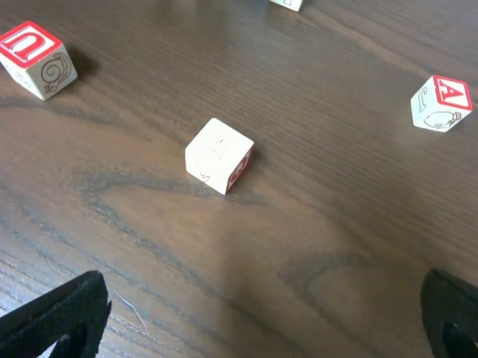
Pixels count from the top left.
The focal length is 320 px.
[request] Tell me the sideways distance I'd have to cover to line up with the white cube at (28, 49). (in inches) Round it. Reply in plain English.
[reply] With respect to the gripper tips, the lateral displacement of the white cube at (28, 49) is 6 in left.
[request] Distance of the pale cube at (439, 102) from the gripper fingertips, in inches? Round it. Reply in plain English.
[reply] The gap between the jaw tips and the pale cube at (439, 102) is about 9 in.
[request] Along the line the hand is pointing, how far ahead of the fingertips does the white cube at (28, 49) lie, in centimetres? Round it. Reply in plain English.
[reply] The along-axis distance from the fingertips to the white cube at (28, 49) works out to 14 cm.
